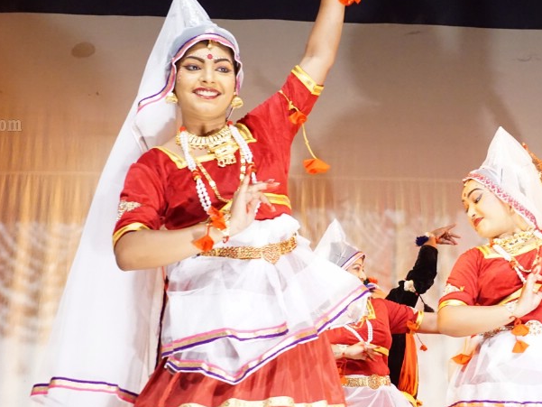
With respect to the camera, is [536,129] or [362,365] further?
[536,129]

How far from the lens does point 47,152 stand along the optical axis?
4.21 meters

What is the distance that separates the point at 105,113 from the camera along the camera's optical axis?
4222 millimetres

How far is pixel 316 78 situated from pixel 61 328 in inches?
40.9

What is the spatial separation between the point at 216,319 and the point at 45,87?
2.37 metres

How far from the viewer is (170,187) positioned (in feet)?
8.13

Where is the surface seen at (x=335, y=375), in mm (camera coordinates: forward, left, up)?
(2289, -170, -453)

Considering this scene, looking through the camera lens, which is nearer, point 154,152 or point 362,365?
point 154,152

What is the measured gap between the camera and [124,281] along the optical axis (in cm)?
254

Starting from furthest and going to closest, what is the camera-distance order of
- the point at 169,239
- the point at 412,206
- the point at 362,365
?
the point at 412,206 > the point at 362,365 > the point at 169,239

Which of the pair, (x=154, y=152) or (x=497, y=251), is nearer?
(x=154, y=152)

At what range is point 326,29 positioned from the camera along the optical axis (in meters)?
2.66

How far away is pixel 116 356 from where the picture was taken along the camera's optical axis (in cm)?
245

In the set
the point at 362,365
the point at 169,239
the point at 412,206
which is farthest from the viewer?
the point at 412,206

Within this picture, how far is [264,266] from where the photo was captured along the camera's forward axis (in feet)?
7.69

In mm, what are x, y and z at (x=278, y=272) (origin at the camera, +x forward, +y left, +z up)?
(2361, -20, -187)

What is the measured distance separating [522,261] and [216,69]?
50.6 inches

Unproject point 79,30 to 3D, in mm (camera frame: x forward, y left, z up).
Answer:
(4305, 905, 822)

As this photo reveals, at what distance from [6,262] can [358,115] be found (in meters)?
1.77

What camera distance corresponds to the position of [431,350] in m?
4.03

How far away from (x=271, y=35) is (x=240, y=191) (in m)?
2.20

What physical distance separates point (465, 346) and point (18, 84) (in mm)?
2443

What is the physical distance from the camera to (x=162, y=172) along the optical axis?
248 cm
